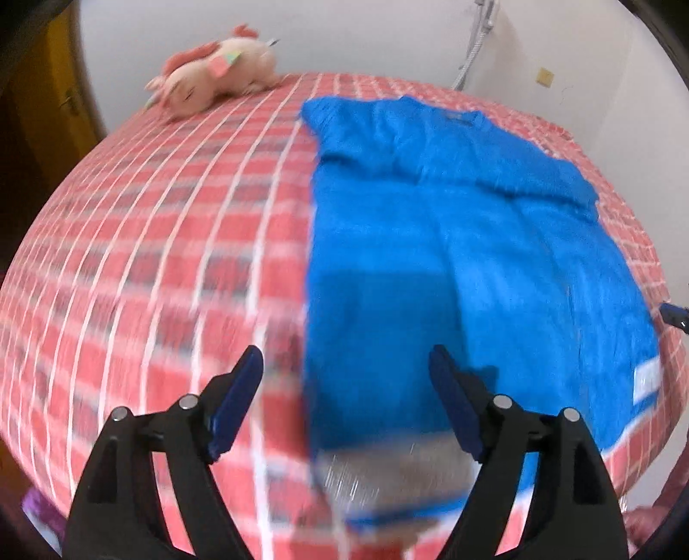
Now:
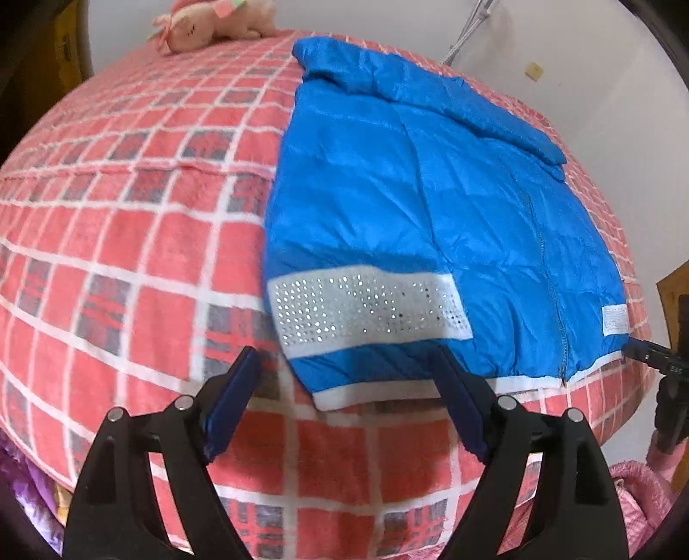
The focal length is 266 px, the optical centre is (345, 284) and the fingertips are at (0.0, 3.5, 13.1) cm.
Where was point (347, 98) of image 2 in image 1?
[367, 186]
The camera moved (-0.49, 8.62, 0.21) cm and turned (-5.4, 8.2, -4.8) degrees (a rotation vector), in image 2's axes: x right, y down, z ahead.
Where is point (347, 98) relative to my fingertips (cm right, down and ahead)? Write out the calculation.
Same point in image 1: (367, 186)
Lens distortion: too large to triangulate
Depth by eye ≈ 23.0 cm
Right of the camera ≈ 0.2 cm
Down from the camera ≈ -19.6 cm
From the fingertips = (right, down, depth) - fingertips = (0.2, -19.6, 23.0) - (0.0, 3.5, 13.1) = (0.2, -23.1, 9.9) cm
Is that point where the fingertips would close? no
